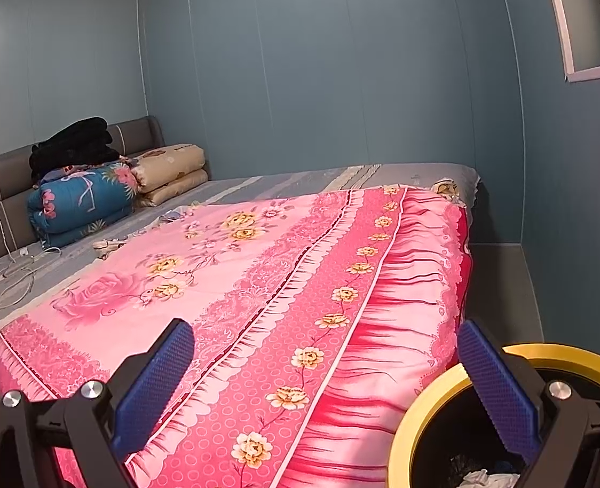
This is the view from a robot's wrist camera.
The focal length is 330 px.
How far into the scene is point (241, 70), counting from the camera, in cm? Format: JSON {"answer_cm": 192.1}
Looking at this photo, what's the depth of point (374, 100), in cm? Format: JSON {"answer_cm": 162.4}
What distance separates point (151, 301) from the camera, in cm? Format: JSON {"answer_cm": 73.2}
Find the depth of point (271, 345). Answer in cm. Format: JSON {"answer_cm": 51.2}
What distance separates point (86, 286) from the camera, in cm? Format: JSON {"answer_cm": 86.0}
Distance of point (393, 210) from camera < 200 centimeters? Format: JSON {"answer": true}
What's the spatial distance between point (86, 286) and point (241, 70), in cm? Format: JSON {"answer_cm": 167.2}
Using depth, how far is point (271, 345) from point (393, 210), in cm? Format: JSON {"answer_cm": 57.2}
